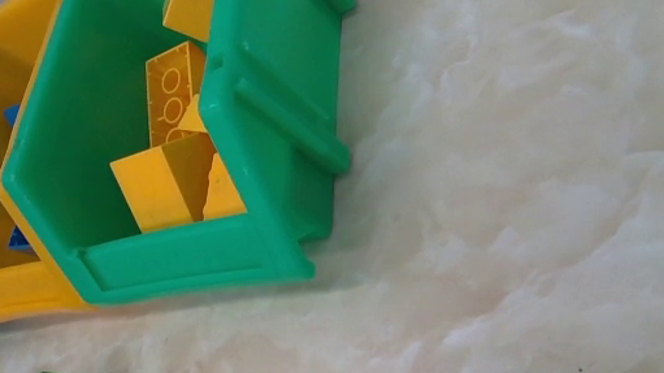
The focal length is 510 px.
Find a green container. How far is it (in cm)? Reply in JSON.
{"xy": [270, 83], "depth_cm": 17.3}
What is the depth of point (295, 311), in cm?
20.9
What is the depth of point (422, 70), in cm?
21.9
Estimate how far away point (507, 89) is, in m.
0.194
